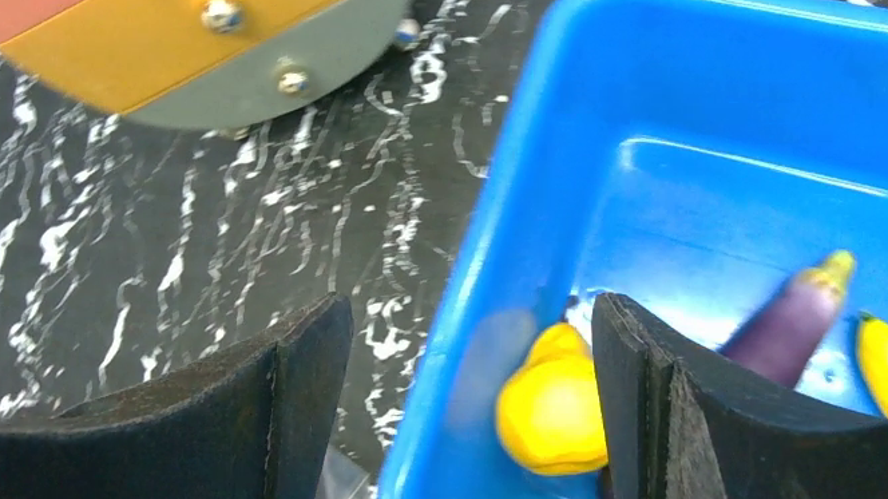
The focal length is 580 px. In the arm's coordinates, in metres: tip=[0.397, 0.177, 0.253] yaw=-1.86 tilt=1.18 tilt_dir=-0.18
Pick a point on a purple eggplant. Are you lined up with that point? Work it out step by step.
Purple eggplant: at (770, 345)
Going straight down, the gripper lands at: (560, 357)
Offset right in the picture: about 0.110 m
Offset up in the picture: about 0.003 m
Picture right, in the arm's axes = (cos(yaw), sin(yaw)) = (cos(-1.86), sin(-1.86)) = (-0.285, -0.958)
Picture up, in the arm's axes = (-sin(yaw), cos(yaw)) = (0.958, -0.285)
Move = offset right * picture right + offset up * picture up = 0.110 * (-0.285, -0.958) + 0.003 * (0.958, -0.285) = (-0.028, -0.106) m
Target = tip + move = (0.397, 0.177) + (-0.028, -0.106) = (0.369, 0.071) m
Distance to move = sqrt((-0.028)^2 + (-0.106)^2) = 0.110 m
Lined up (within 0.02 m)? 0.110 >= 0.02, so no
